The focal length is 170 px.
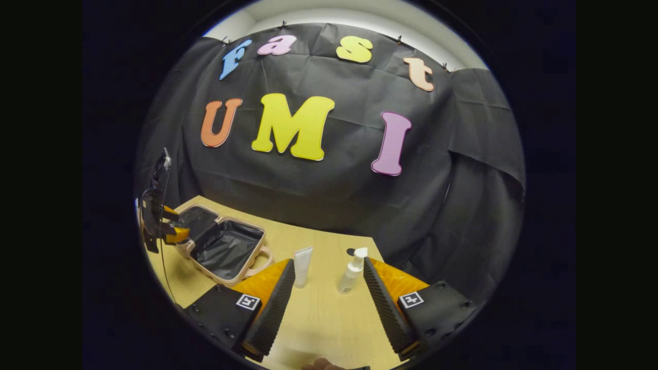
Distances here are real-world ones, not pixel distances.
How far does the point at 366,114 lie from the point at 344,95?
145 mm

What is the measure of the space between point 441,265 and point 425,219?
0.347 meters

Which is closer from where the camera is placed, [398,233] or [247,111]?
[247,111]

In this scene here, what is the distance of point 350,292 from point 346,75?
1034mm

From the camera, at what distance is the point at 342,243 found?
2.589 ft

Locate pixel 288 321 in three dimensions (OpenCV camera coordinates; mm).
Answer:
(-105, 381, 339)

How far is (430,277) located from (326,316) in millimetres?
796

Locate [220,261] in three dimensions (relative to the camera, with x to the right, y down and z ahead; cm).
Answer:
(-36.0, 23.8, 45.9)

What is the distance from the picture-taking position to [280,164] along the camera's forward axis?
0.741 m

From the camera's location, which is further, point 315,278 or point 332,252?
point 332,252

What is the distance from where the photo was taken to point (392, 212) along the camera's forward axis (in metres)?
0.834

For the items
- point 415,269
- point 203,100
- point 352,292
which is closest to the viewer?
point 352,292

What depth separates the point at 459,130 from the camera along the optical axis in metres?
0.677

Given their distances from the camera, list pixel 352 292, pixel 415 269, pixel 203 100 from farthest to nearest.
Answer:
1. pixel 415 269
2. pixel 203 100
3. pixel 352 292

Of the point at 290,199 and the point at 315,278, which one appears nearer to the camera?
the point at 315,278

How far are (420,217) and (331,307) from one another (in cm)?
72.6

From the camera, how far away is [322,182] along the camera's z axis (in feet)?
2.460

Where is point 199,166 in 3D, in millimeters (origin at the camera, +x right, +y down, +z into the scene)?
(-745, -226, 768)

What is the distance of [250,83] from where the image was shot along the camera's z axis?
620 mm

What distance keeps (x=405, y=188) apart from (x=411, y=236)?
342mm

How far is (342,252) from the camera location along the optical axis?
2.374ft

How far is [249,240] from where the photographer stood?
0.603m

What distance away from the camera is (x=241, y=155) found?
73.5 cm
